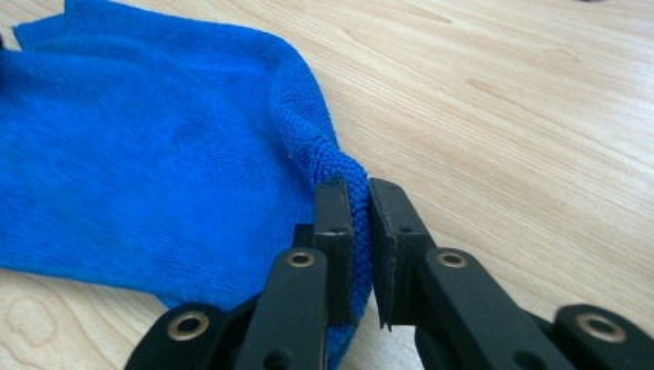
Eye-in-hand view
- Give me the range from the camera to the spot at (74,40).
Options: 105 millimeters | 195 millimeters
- 195 millimeters
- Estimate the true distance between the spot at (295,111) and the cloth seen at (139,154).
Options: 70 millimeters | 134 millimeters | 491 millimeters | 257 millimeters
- 70 millimeters
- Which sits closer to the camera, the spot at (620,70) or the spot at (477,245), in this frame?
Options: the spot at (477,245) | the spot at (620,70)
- the spot at (477,245)
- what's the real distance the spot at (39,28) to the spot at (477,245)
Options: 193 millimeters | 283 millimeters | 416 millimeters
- 283 millimeters
